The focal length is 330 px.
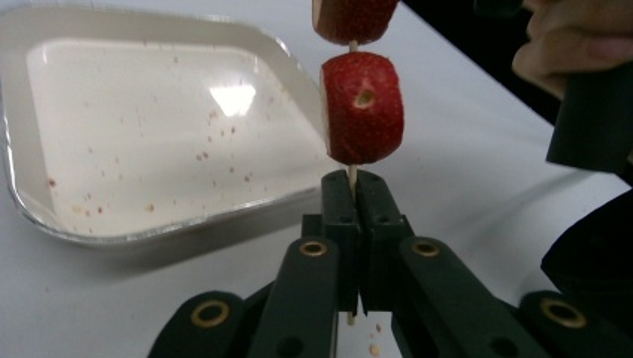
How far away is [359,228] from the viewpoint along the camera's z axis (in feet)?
0.271

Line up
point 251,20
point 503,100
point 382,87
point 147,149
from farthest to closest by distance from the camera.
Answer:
point 503,100 > point 251,20 > point 147,149 > point 382,87

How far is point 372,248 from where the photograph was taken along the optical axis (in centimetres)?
7.5

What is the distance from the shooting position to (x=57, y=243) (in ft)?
0.369

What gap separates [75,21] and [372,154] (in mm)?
187

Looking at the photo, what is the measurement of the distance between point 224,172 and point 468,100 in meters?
0.291

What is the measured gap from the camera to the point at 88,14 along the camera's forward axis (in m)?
0.177

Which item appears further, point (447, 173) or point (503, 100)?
point (503, 100)

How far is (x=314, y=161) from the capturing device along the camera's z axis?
186mm

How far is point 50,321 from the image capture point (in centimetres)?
9.8

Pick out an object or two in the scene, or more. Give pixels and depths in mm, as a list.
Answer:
- skewer (351, 178): 98 mm

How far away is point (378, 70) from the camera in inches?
3.25

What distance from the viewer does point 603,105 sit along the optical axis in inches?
4.59

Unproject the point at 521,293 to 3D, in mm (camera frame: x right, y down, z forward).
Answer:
(115, 64, 181)

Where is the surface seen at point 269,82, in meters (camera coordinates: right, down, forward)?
(-0.032, -0.066, 0.222)

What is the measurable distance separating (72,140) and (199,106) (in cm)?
6.3

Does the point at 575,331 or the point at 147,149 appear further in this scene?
the point at 147,149

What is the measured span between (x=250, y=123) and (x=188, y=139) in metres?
0.038
